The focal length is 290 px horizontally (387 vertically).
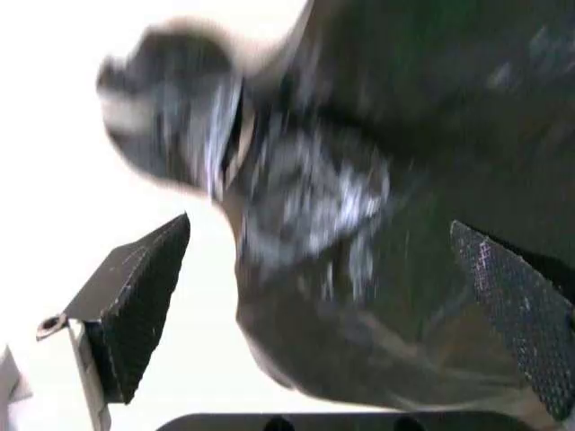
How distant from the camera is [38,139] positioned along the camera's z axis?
149 mm
